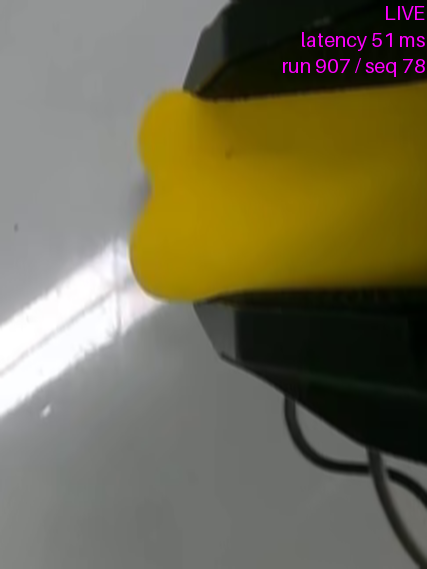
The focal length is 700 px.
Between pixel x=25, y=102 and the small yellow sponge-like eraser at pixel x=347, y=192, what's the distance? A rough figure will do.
68 mm
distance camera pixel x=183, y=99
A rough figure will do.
93 mm
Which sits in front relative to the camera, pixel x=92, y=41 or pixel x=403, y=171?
Pixel x=403, y=171
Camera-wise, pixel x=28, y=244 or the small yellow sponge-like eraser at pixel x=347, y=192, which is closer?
The small yellow sponge-like eraser at pixel x=347, y=192
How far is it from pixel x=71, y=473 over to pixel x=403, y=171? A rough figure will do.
80 mm
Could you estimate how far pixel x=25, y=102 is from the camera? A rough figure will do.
124 mm
